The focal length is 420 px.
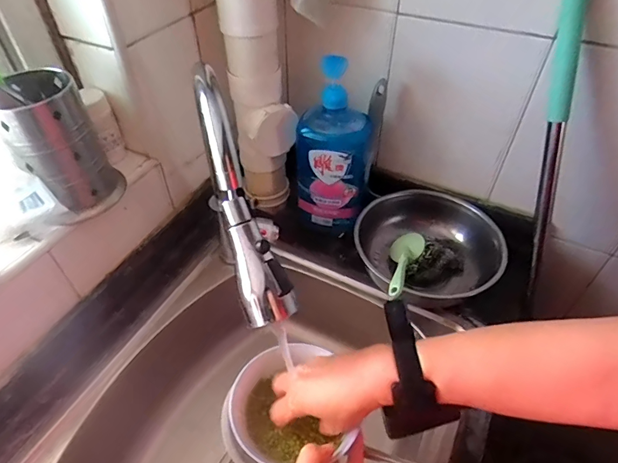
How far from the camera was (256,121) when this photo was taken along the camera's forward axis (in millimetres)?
629

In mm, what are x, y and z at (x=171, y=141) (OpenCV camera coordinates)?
(-198, -128, 595)

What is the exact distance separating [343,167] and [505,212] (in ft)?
0.980

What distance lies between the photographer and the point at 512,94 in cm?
62.3

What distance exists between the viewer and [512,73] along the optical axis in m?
0.597

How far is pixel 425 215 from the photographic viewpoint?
2.306 ft

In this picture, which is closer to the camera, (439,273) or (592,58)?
(592,58)

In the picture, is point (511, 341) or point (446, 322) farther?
point (446, 322)

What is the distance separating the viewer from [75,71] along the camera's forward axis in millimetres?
561

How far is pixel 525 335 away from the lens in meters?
0.346

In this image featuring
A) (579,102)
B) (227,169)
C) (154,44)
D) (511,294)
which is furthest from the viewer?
(511,294)

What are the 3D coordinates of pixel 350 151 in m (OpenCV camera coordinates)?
(0.061, -0.120, 0.626)

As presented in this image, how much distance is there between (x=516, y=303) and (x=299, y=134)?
0.482 metres

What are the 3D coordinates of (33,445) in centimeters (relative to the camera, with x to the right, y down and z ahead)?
(-34.9, 27.1, 52.1)

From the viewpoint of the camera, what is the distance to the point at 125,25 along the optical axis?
500mm

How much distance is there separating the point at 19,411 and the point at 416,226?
622 millimetres

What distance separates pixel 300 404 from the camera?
403 millimetres

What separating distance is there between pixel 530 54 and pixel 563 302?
0.422m

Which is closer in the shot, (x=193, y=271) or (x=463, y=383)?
(x=463, y=383)

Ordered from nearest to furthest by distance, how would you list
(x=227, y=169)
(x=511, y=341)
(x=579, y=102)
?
1. (x=511, y=341)
2. (x=227, y=169)
3. (x=579, y=102)

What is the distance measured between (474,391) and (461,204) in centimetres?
40.9

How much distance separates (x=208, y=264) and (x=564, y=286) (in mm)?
605

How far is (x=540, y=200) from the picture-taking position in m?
0.626
